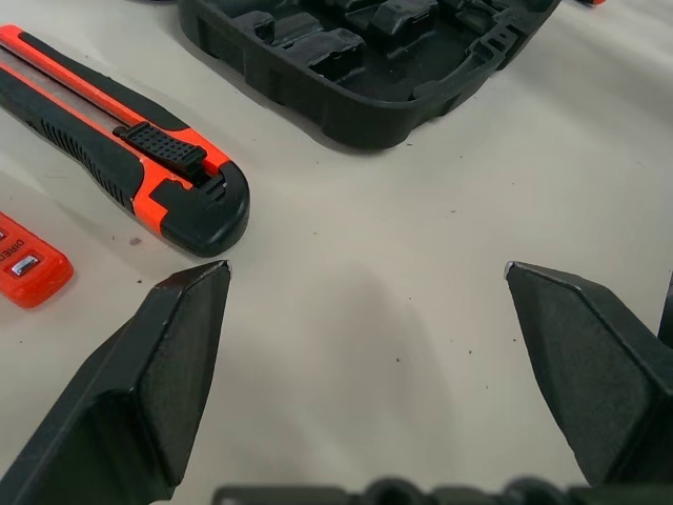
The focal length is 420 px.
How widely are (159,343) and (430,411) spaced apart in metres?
0.086

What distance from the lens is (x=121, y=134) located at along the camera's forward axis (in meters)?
0.141

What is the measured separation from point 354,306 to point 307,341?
20mm

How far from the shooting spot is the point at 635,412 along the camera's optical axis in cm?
6.0

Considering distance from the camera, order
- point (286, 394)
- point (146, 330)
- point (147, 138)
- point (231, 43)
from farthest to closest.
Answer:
1. point (231, 43)
2. point (147, 138)
3. point (286, 394)
4. point (146, 330)

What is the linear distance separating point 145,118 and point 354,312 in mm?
101

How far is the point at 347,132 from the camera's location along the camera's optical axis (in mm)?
171

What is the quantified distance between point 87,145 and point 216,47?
80mm

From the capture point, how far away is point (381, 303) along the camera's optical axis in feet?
0.452

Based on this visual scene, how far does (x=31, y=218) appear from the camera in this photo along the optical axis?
0.424 ft

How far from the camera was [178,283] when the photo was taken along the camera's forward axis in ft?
0.256

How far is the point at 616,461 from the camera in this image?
0.064m

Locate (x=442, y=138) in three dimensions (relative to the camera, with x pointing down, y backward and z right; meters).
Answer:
(-0.054, -0.193, 0.049)

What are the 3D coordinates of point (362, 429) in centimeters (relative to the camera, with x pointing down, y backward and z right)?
(4.8, -11.4, 0.7)

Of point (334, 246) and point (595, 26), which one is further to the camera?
point (595, 26)

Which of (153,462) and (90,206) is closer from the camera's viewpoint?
(153,462)

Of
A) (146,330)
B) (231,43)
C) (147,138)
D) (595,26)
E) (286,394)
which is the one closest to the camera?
(146,330)

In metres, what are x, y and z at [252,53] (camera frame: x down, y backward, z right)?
(-0.083, -0.169, -0.034)

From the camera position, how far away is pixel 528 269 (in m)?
0.093

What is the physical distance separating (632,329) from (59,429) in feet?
0.282

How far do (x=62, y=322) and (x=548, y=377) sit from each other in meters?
0.123

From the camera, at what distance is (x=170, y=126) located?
0.483 feet

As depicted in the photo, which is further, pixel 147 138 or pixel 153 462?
pixel 147 138
